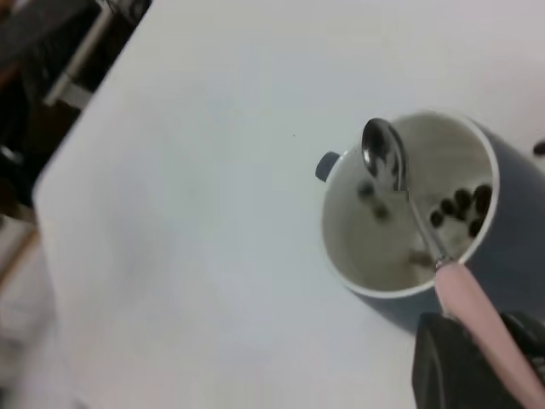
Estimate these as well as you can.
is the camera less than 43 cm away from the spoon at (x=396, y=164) yes
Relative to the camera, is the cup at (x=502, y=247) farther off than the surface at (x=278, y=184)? no
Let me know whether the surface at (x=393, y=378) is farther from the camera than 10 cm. yes
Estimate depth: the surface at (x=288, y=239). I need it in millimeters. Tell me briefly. The surface at (x=288, y=239) has a depth from the camera of 370 mm.
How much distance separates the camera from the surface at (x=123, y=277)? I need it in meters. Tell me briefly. The depth of the surface at (x=123, y=277) is 0.508 m.
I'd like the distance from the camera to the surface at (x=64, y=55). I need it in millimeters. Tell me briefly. The distance from the camera to the surface at (x=64, y=55) is 1196 mm.
